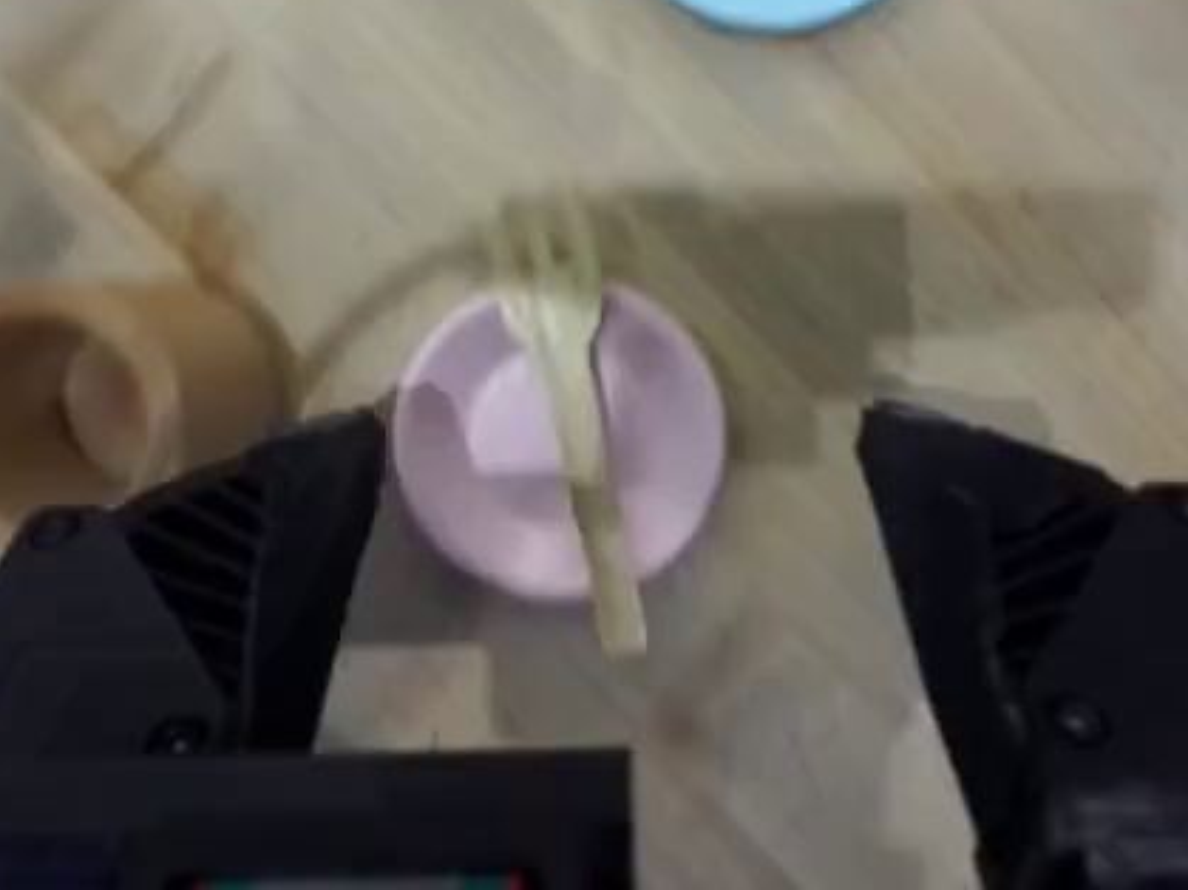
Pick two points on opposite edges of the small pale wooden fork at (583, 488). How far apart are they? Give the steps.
Actual size ≈ 10.9 cm
Edges: (536, 203), (611, 653)
Apparent size = sqrt((611 - 536)^2 + (653 - 203)^2) = 456 px
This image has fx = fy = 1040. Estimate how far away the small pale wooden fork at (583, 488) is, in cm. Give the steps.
Distance from the camera = focal length * actual size / apparent size = 1040 * 10.9 / 456 = 24.9 cm
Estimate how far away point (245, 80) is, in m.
0.253
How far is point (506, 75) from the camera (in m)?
0.252
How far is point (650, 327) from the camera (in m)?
0.245
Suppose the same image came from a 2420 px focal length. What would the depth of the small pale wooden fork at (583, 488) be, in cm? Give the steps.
Distance from the camera = focal length * actual size / apparent size = 2420 * 10.9 / 456 = 57.8 cm
